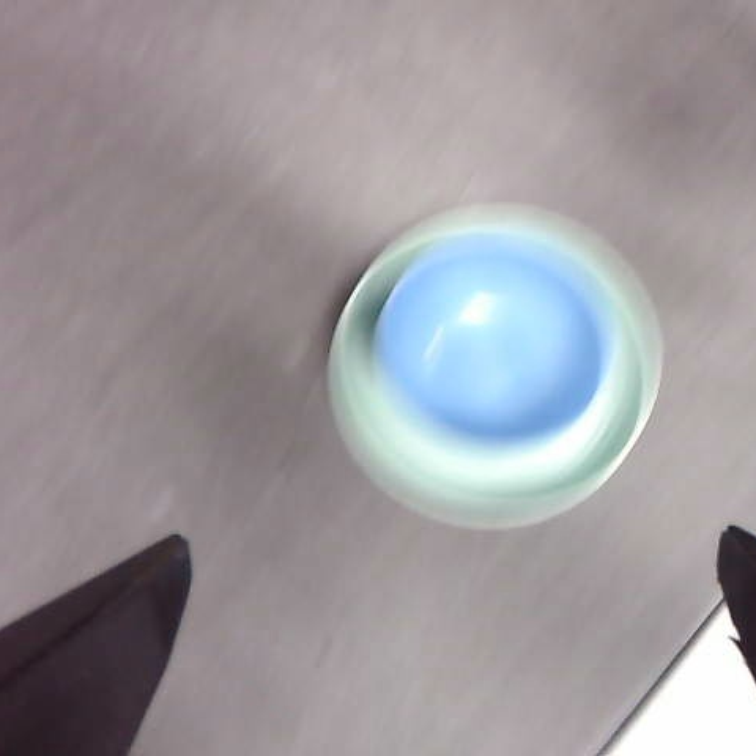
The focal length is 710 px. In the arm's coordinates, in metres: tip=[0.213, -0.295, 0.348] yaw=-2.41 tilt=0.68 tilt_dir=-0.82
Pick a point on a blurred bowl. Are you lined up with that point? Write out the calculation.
Blurred bowl: pixel (489, 344)
Going straight down, the gripper lands at: (471, 601)
Gap right in the picture ≈ 0.014 m
Gap up in the picture ≈ 0.162 m
Picture right, in the arm's axes = (cos(yaw), sin(yaw)) = (cos(-2.41), sin(-2.41)) = (-0.744, -0.668)
Picture up, in the arm's axes = (-sin(yaw), cos(yaw)) = (0.668, -0.744)
Move = gap right × picture right + gap up × picture up = 0.014 × (-0.744, -0.668) + 0.162 × (0.668, -0.744) = (0.098, -0.130) m
New position = tip + move = (0.213, -0.295) + (0.098, -0.130) = (0.311, -0.425) m
Length of the move = √(0.098² + (-0.130)²) = 0.163 m
Lined up (within 0.02 m)? 0.163 ≥ 0.02, so no
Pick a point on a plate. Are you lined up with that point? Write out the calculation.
Plate: pixel (399, 459)
Going straight down, the gripper lands at: (471, 601)
Gap right in the picture ≈ -0.044 m
Gap up in the picture ≈ 0.086 m
Picture right, in the arm's axes = (cos(yaw), sin(yaw)) = (cos(-2.41), sin(-2.41)) = (-0.744, -0.668)
Picture up, in the arm's axes = (-sin(yaw), cos(yaw)) = (0.668, -0.744)
Move = gap right × picture right + gap up × picture up = -0.044 × (-0.744, -0.668) + 0.086 × (0.668, -0.744) = (0.090, -0.035) m
New position = tip + move = (0.213, -0.295) + (0.090, -0.035) = (0.303, -0.330) m
Length of the move = √(0.090² + (-0.035)²) = 0.097 m
Lined up (within 0.02 m)? 0.097 ≥ 0.02, so no
